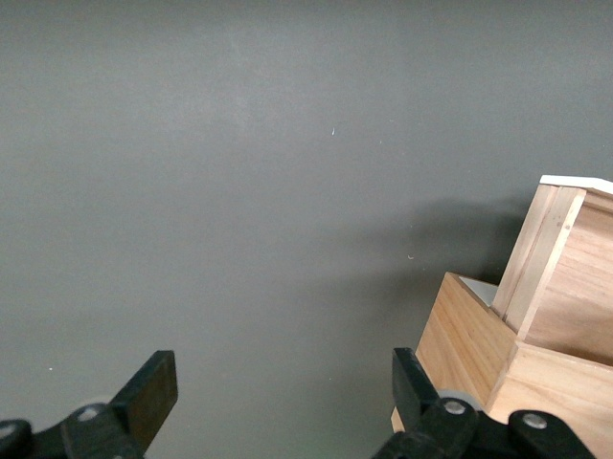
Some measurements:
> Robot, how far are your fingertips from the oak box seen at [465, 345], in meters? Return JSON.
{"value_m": 0.321}
